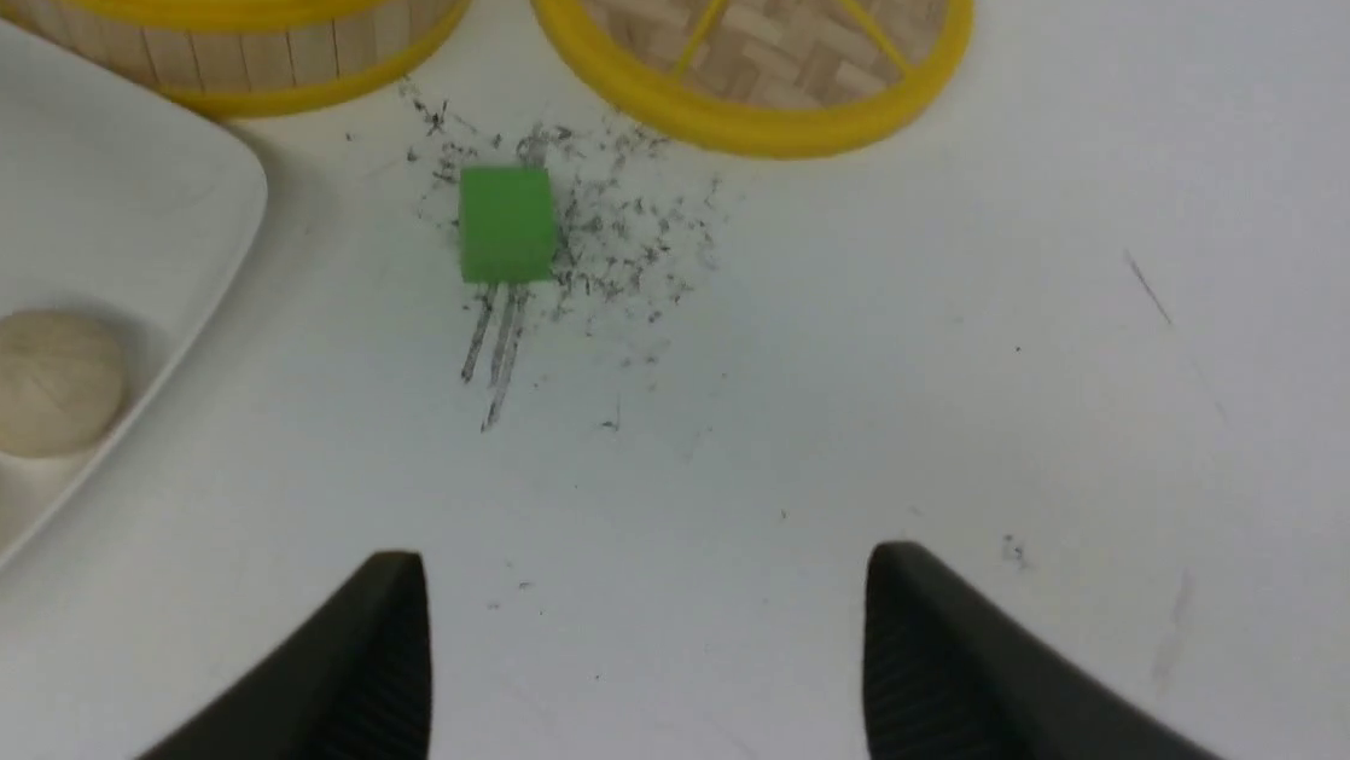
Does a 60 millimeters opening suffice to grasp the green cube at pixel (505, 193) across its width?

yes

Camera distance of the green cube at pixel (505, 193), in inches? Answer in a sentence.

The camera sees the green cube at pixel (505, 193) at a depth of 17 inches.

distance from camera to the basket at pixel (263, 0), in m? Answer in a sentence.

The depth of the basket at pixel (263, 0) is 0.41 meters.

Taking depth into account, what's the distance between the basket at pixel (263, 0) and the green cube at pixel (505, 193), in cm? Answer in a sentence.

In the real scene, the basket at pixel (263, 0) and the green cube at pixel (505, 193) are separated by 11 centimeters, point to point.

